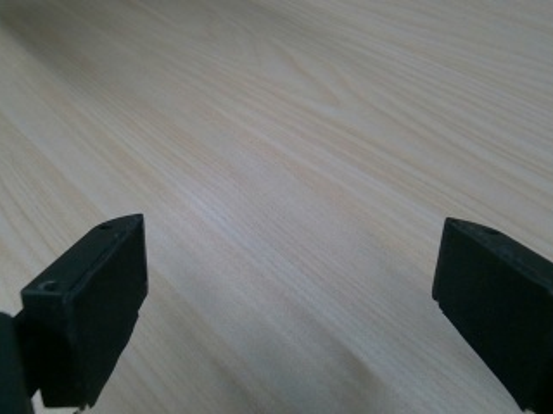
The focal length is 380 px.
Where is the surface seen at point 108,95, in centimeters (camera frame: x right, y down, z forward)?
(-9.0, -6.0, 19.5)

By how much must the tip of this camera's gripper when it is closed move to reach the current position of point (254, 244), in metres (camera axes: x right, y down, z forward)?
(-0.011, 0.008, 0.037)

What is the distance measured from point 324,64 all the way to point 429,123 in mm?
72

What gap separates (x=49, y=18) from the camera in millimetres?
237

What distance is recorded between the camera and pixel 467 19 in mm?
277

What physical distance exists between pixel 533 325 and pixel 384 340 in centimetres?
6.5

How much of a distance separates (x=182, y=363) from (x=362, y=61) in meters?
0.200

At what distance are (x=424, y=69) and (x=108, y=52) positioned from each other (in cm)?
19.2

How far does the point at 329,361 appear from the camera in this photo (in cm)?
12.5

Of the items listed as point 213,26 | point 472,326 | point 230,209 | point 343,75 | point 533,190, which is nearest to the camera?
point 472,326

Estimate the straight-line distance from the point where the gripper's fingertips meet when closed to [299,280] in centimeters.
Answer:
3.6

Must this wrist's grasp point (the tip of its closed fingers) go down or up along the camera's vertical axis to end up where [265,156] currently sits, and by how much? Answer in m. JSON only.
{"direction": "up", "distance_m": 0.031}

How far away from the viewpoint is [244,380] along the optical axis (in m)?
0.119

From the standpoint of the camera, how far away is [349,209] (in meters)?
0.164

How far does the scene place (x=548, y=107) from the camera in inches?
8.70

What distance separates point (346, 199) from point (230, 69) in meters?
0.109

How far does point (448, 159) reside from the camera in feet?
0.617

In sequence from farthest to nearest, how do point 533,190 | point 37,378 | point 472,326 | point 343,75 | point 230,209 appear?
point 343,75 > point 533,190 > point 230,209 > point 472,326 > point 37,378

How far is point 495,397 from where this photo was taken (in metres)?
0.124

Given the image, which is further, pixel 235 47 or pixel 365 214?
pixel 235 47

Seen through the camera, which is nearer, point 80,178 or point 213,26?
point 80,178

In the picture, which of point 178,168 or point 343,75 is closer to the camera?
point 178,168

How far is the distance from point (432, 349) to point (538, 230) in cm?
7.9

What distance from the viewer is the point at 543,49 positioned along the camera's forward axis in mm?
260

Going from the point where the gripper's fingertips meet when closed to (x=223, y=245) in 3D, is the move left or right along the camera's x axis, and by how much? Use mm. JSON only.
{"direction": "left", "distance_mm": 23}

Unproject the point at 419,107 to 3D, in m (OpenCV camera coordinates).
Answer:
(0.078, -0.055, 0.211)

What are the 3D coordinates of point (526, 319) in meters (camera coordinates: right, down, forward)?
(0.047, 0.021, 0.073)
